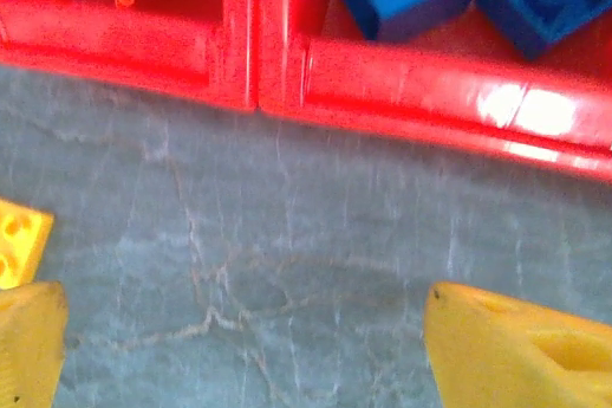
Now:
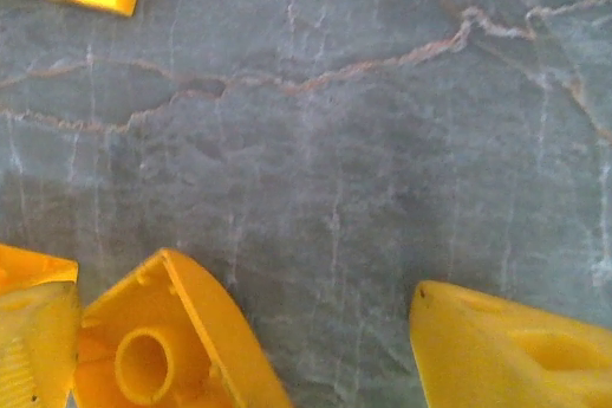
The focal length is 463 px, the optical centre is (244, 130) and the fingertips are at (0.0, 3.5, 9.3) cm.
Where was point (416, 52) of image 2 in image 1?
[182, 331]
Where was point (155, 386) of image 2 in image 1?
out of view
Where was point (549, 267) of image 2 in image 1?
out of view
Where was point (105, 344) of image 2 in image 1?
out of view
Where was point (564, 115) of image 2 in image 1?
[254, 377]
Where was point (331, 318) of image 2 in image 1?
out of view
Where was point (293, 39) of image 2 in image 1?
[119, 316]
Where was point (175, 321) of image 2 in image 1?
out of view
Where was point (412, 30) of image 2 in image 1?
[182, 318]
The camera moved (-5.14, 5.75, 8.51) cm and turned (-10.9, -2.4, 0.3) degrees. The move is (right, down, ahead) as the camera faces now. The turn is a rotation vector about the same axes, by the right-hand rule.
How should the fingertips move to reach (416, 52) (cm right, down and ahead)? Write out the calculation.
Same point in image 1: (182, 331)
Lens distortion: small
Corrected for the turn = (182, 331) rotated by (10.9, 2.4, -0.3) degrees = (206, 233)
Parallax in x = 206 - 416 = -210 px
Pixels from centre = 206 - 244 = -38 px
Depth = (focal length · move right - pixels from centre · move ahead) / parallax = (463 · (-5.14) - (-38) · 8.51) / (-210) = (-2379.82 - (-323.38)) / (-210) = -2056.44 / (-210) = 9.8 cm
Right of the camera = (x - centre x) · depth / focal length = (416 - 244) · 9.8 / 463 = 3.6 cm
Down from the camera = (y - centre y) · depth / focal length = (52 - 130) · 9.8 / 463 = -1.7 cm
Offset = (right, down, depth) - fingertips = (3.6, -1.7, 9.8) - (0.0, 3.5, 9.3) = (3.6, -5.2, 0.5) cm
Is that point where the fingertips would close? no
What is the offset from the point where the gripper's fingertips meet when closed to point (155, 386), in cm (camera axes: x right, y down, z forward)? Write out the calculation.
Same point in image 1: out of view, so can't triangulate
Depth ≈ 8.7 cm
Right of the camera = (x - centre x) · depth / focal length = (155 - 244) · 8.7 / 463 = -1.7 cm
Down from the camera = (y - centre y) · depth / focal length = (386 - 130) · 8.7 / 463 = 4.8 cm
Offset = (right, down, depth) - fingertips = (-1.7, 4.8, 8.7) - (0.0, 3.5, 9.3) = (-1.7, 1.3, -0.6) cm
Is that point where the fingertips would close? yes
